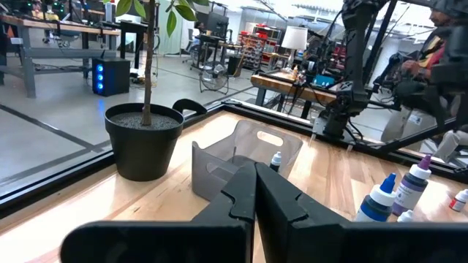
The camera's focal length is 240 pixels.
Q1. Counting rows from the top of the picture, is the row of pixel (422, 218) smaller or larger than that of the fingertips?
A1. The row number is larger for pixel (422, 218).

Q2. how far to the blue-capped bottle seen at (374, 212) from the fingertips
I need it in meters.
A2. Around 0.273 m, I'd say.

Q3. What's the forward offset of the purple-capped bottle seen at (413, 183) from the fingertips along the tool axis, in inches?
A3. I'd say 10.1 in.

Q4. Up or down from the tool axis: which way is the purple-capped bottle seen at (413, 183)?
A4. In the tool frame, pointing straight at the purple-capped bottle seen at (413, 183) requires the gripper to move down.

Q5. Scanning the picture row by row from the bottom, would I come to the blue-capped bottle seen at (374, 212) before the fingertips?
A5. Yes.

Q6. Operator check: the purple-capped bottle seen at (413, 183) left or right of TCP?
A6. Right!

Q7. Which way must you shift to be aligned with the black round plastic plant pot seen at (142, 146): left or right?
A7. Left, judging by the image.

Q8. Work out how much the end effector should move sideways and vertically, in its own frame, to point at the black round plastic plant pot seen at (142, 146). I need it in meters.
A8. The gripper should go 0.147 m left and 0.078 m down.

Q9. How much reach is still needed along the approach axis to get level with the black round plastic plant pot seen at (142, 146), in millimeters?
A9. Around 218 mm to go.

